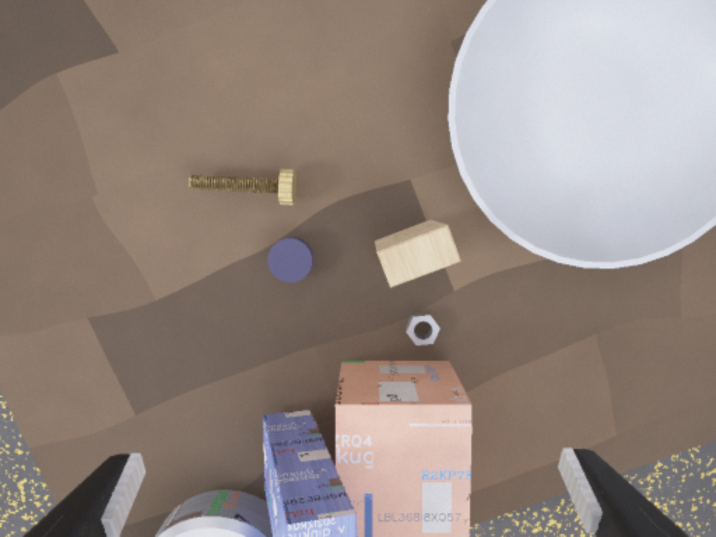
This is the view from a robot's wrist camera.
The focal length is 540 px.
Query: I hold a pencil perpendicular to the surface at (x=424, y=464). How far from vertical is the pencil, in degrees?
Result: Approx. 0°
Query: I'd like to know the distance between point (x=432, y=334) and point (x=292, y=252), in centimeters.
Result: Approx. 8.8 cm
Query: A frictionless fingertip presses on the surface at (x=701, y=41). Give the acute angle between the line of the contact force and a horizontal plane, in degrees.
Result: Approx. 45°
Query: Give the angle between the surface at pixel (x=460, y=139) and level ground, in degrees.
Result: Approx. 58°
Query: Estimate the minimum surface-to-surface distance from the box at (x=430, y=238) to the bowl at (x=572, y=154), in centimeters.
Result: Approx. 2.0 cm
